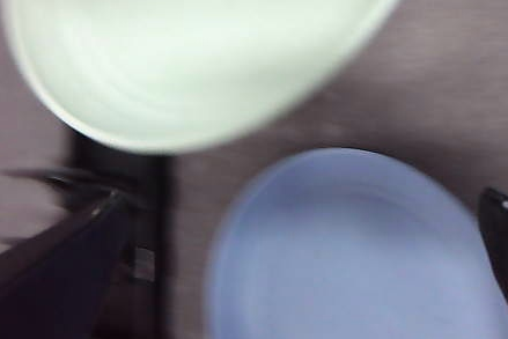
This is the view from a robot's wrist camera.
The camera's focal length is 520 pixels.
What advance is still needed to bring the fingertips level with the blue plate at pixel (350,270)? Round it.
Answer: The blue plate at pixel (350,270): 16 cm.
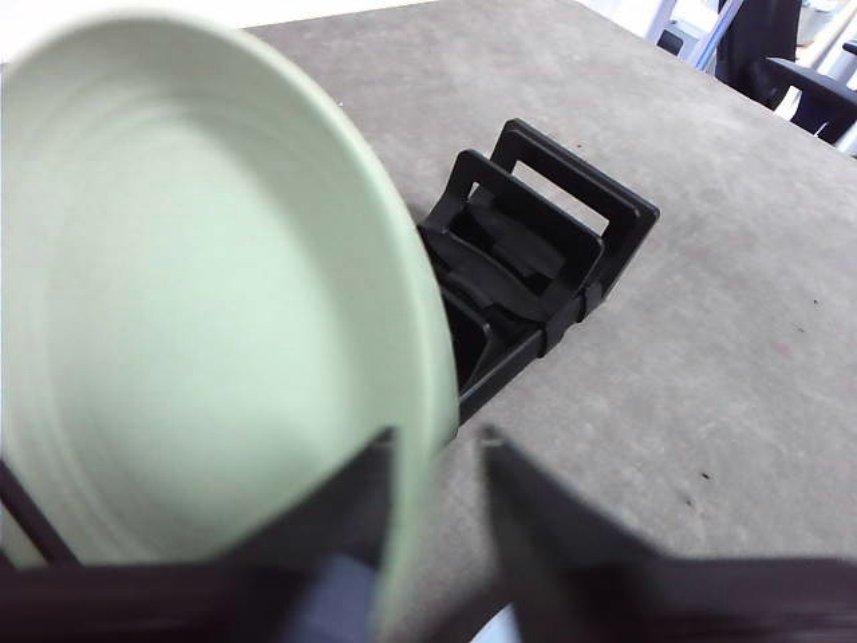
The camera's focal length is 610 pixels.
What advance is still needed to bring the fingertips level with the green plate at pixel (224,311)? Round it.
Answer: The green plate at pixel (224,311): 6 cm.
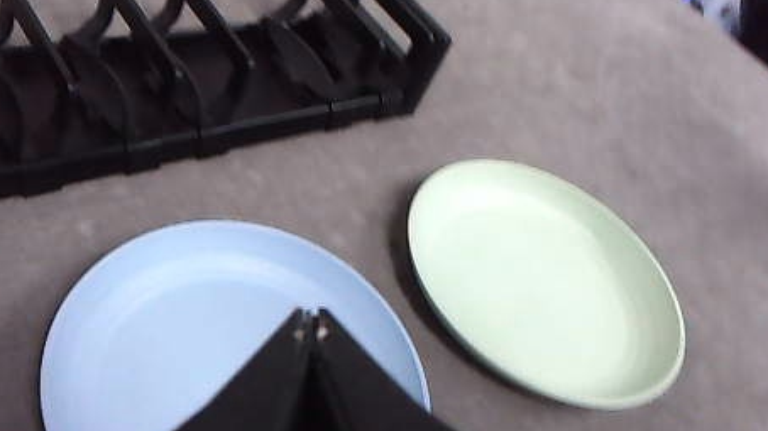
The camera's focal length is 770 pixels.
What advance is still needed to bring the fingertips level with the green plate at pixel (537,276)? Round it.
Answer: The green plate at pixel (537,276): 37 cm.
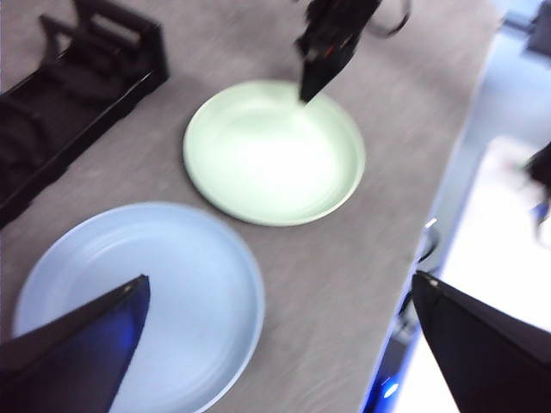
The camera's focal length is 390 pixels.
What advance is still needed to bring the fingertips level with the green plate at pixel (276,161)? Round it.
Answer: The green plate at pixel (276,161): 33 cm.
